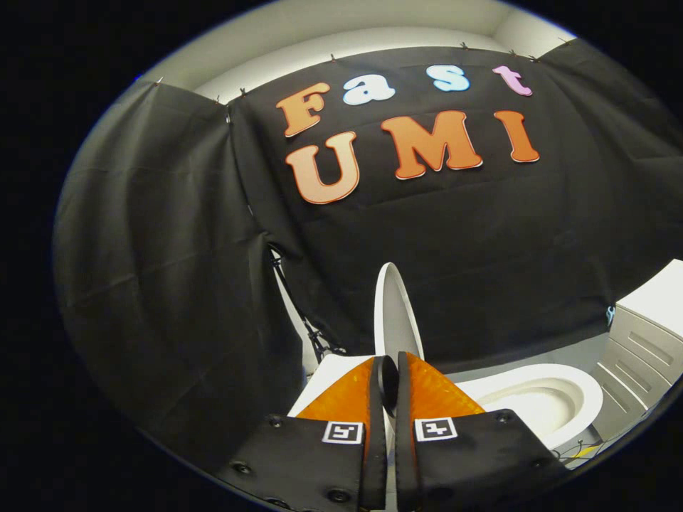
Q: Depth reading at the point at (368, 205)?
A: 1034 millimetres.
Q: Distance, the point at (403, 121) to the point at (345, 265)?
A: approx 889 millimetres
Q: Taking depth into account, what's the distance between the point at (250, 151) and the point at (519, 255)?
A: About 1571 millimetres, straight-line.
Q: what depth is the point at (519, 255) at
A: Around 883 millimetres.
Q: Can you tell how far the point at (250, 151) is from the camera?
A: That's 1083 millimetres.
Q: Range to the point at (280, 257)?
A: Depth: 1301 millimetres.
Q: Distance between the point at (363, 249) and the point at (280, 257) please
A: approx 499 millimetres
